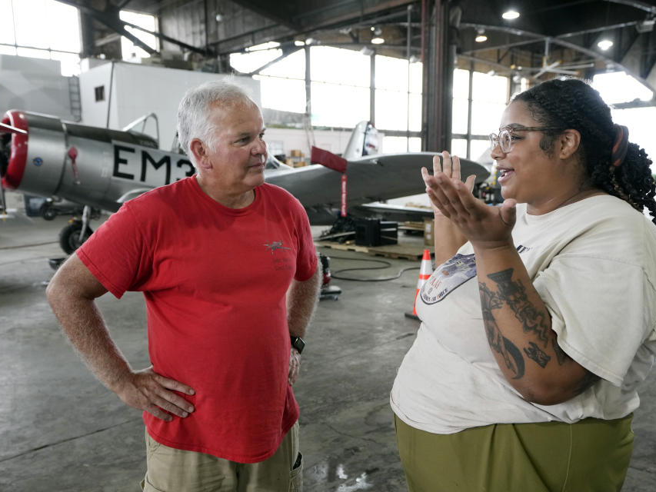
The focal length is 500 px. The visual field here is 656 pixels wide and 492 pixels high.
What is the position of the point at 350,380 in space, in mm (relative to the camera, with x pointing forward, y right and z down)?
(3238, 145, 874)

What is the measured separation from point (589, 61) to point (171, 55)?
23196 mm

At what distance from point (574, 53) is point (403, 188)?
2625 centimetres

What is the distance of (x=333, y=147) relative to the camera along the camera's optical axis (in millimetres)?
21437

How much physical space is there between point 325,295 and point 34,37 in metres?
17.2

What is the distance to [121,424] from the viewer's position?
267 cm

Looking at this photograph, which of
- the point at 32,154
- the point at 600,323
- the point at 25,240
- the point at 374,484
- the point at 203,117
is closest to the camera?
the point at 600,323

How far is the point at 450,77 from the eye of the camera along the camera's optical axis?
965 cm

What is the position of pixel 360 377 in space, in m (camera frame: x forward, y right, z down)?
(3.30, 0.21, 0.87)

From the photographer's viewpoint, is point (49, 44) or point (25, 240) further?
point (49, 44)

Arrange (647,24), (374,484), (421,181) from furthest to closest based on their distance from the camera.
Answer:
(647,24) > (421,181) > (374,484)

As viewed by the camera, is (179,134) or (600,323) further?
(179,134)

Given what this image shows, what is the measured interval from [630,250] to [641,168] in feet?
1.18

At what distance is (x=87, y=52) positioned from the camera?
1752 centimetres

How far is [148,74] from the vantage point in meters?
14.2

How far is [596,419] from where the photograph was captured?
1.05 m

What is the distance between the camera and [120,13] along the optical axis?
18.6 metres

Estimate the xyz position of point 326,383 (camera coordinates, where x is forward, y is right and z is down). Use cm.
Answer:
(320, -1, 88)

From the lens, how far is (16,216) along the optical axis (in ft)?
24.6

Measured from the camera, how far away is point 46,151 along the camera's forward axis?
6.03m

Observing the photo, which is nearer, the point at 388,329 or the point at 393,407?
the point at 393,407

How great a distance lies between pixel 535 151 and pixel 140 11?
2122 cm

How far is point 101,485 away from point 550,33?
1485cm
